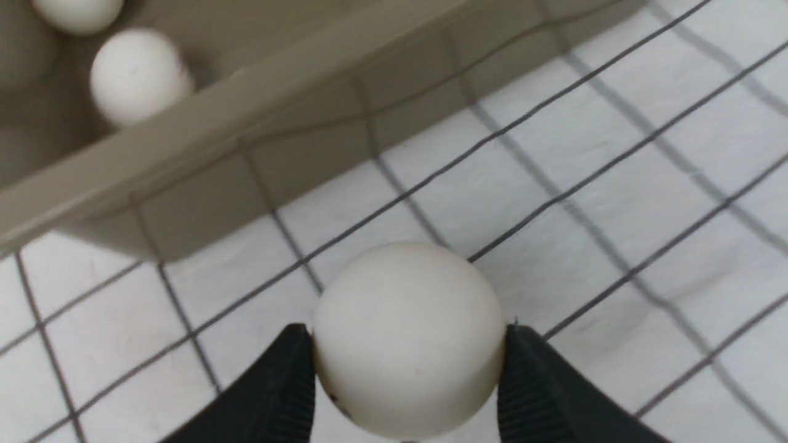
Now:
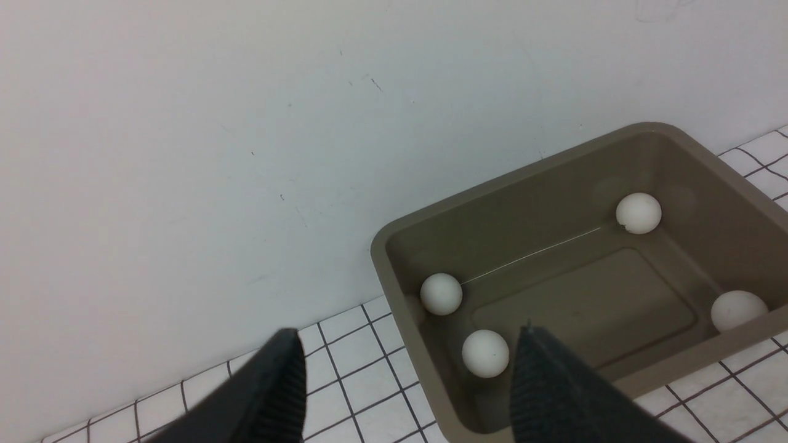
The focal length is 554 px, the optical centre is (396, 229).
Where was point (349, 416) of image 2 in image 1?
out of view
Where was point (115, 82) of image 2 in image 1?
out of view
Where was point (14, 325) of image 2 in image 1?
out of view
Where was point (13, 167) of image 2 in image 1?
out of view
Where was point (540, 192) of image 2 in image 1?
out of view
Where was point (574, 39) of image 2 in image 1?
out of view
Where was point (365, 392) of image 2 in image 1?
out of view
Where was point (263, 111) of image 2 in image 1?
out of view
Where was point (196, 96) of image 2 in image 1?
out of view
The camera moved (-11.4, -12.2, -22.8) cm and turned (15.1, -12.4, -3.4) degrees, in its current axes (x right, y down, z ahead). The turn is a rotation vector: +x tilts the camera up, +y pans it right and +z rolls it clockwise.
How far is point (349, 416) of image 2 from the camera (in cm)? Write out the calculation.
Same point in image 1: out of view, so can't triangulate
Depth: about 48.3 cm
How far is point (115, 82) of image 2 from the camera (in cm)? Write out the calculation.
Same point in image 1: out of view, so can't triangulate
Depth: about 34.1 cm
